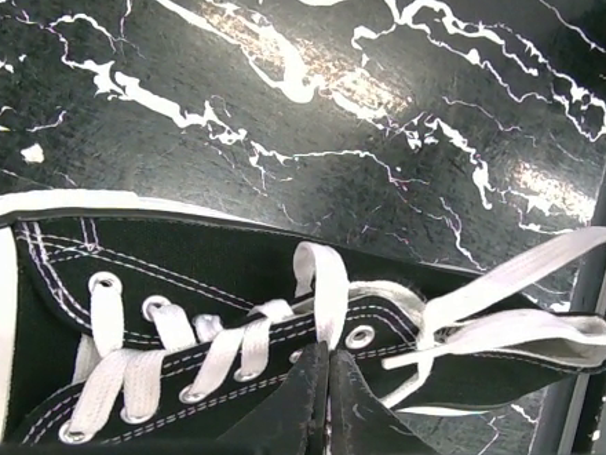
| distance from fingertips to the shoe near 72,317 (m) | 0.073 |
